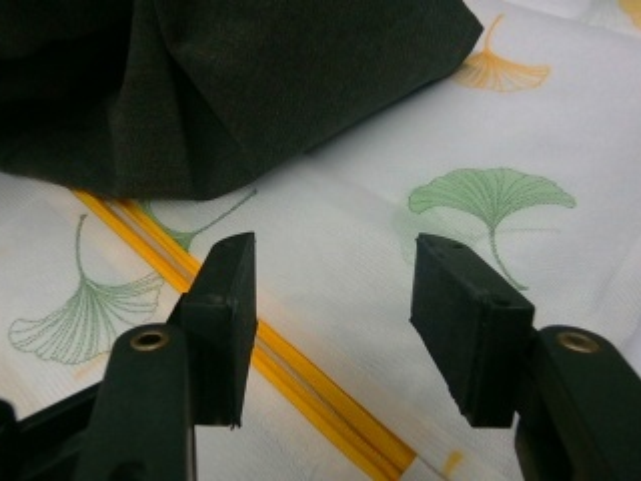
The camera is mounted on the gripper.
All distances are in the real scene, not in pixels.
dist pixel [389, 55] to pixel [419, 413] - 13.7 cm
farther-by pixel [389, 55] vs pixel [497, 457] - 7.1 cm
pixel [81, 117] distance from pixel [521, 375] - 20.0 cm
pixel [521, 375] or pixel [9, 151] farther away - pixel [9, 151]
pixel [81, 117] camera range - 19.1 cm
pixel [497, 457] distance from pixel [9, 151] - 22.5 cm
